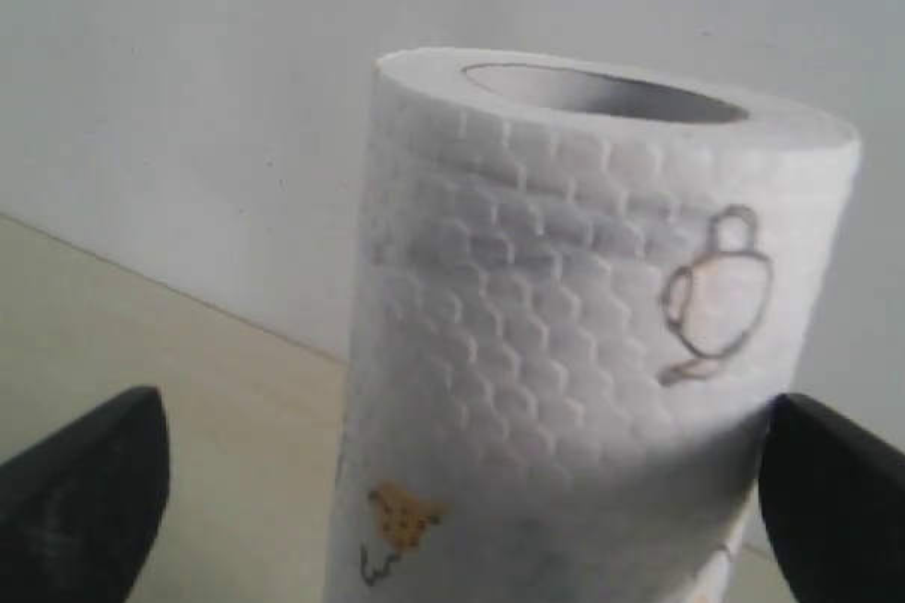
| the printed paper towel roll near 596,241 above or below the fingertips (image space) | above |
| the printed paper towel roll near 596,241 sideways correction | right: 17 millimetres |
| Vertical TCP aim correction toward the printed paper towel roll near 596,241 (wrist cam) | up |
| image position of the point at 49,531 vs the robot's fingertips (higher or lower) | lower |
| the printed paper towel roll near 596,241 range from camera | 99 millimetres |
